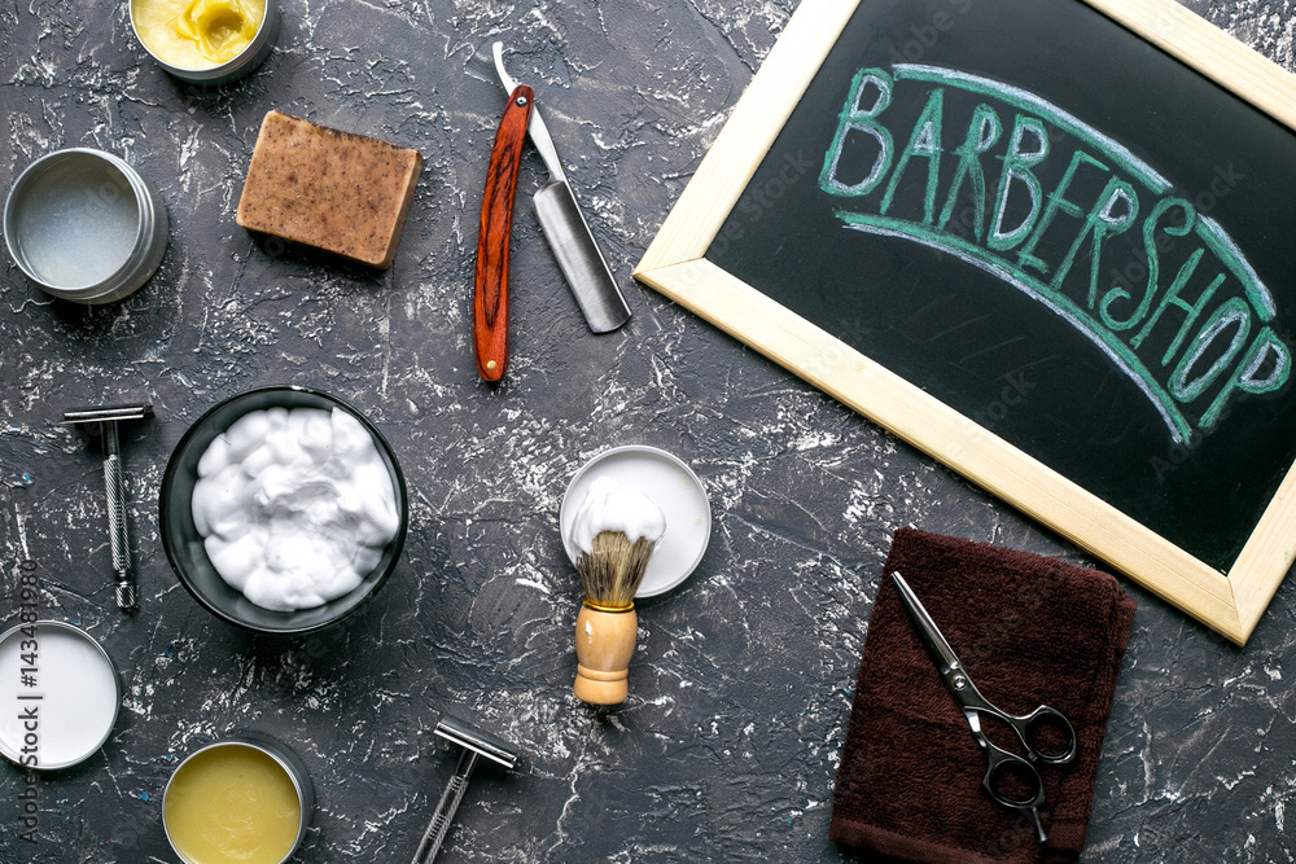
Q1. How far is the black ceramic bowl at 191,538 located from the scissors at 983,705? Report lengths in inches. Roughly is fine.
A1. It's about 16 inches.

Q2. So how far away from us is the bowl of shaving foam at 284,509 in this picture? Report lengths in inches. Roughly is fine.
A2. That's 21 inches.

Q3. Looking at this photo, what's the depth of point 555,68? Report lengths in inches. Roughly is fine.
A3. Somewhere near 24 inches.

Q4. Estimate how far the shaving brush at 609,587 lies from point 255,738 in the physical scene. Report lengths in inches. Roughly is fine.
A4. ~8 inches

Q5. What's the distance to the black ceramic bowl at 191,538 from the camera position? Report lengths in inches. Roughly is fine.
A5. About 21 inches.

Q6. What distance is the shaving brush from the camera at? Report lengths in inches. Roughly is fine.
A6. Approximately 22 inches.

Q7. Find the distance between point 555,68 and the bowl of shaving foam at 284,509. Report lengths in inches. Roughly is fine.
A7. About 11 inches.

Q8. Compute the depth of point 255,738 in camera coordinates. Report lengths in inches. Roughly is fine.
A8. It's about 23 inches away.

